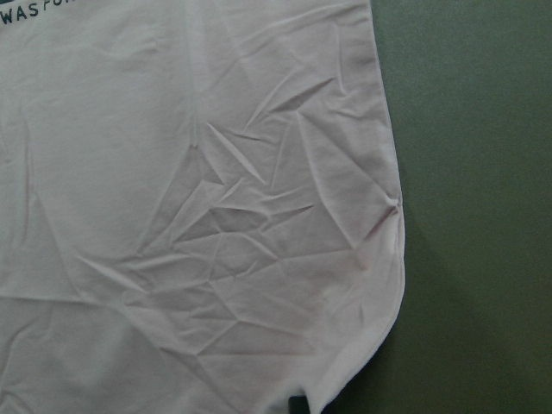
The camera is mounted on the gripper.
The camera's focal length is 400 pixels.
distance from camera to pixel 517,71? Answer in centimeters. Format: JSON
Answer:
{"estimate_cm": 20.7}
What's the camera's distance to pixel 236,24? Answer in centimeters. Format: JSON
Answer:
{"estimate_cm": 24.6}
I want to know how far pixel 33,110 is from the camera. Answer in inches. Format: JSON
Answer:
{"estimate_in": 10.7}
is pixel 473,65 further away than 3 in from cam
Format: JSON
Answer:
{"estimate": true}
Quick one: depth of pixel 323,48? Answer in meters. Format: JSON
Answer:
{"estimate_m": 0.232}
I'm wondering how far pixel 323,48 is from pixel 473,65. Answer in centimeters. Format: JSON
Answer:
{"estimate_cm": 8.2}
